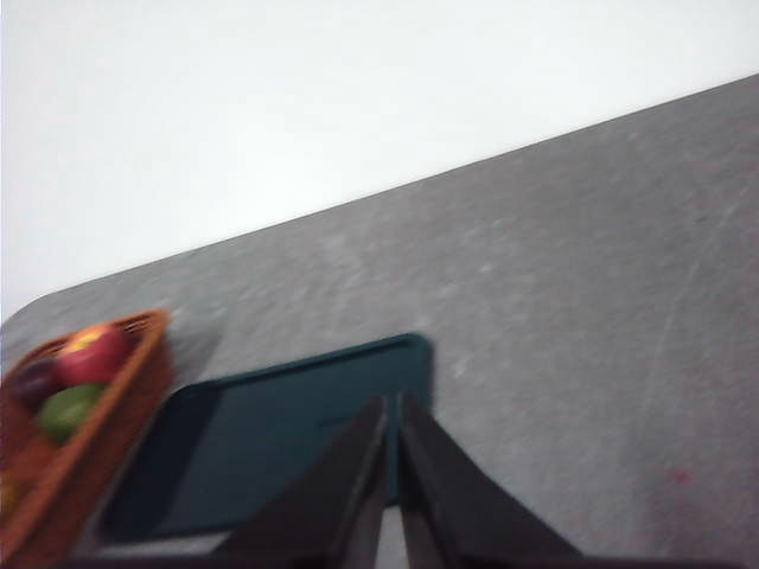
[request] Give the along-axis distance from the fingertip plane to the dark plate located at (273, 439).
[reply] 9.7in
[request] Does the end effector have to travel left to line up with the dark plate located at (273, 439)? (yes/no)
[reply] Yes
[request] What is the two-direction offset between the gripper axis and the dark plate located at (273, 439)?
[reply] Left: 3.6in / down: 7.7in
